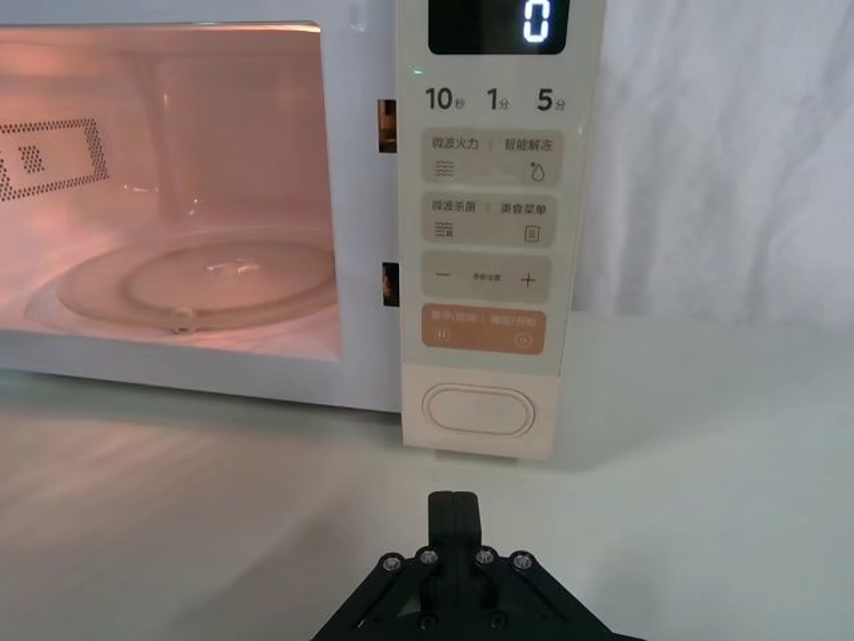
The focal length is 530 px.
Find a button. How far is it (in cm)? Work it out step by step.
Location: (483, 410)
Edge pixels: (422, 405), (533, 415)
Size in pixels = √((533 - 422)² + (415 - 405)²) = 111 px
Actual size ≈ 5.7 cm
Distance = focal length × actual size / size in pixels = 530 × 5.7 / 111 = 27.2 cm
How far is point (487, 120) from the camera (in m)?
0.211
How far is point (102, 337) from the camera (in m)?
0.325
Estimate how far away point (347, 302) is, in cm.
27.3
